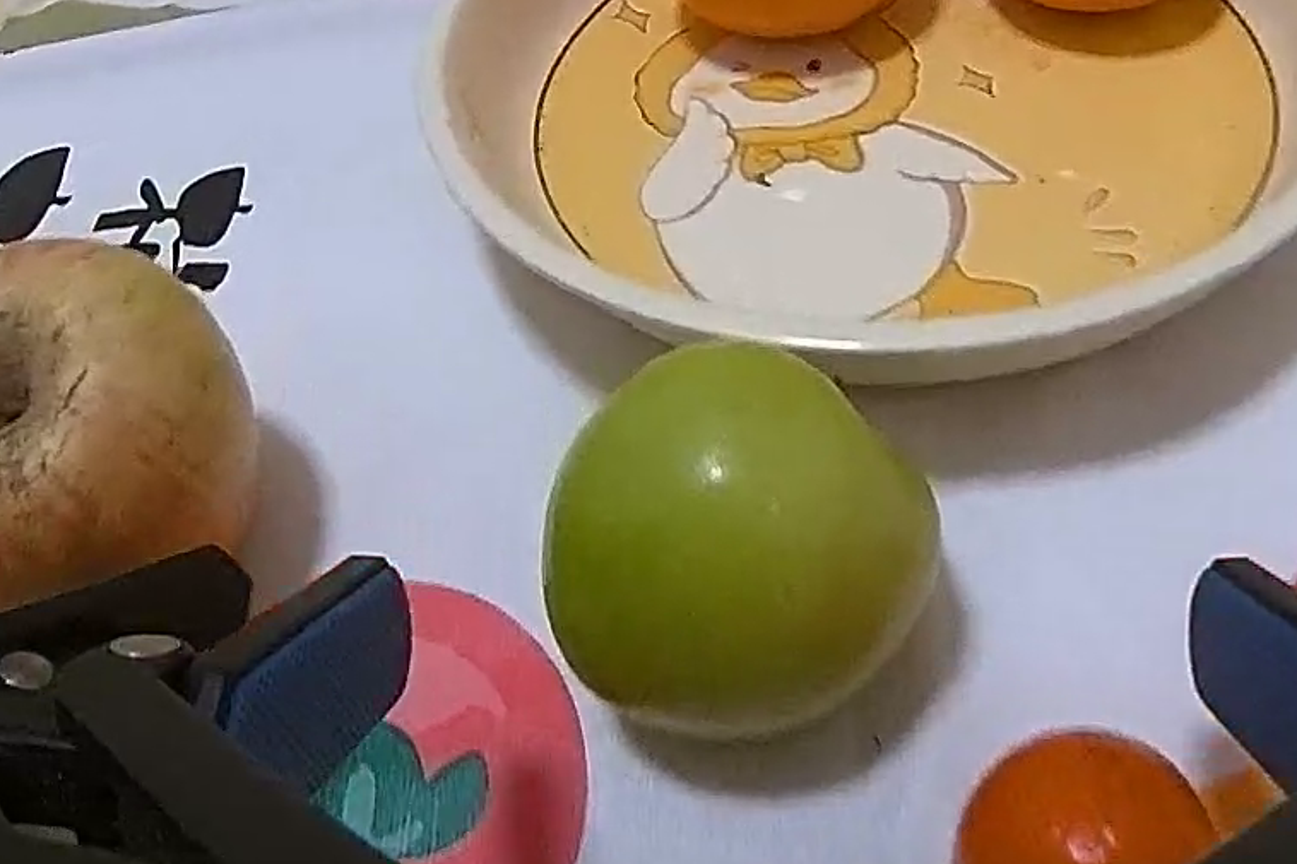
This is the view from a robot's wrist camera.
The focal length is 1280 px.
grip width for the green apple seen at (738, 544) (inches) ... 2.0
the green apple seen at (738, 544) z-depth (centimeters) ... 15.5
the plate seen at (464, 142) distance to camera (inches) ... 9.3
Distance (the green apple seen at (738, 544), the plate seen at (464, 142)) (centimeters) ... 11.5
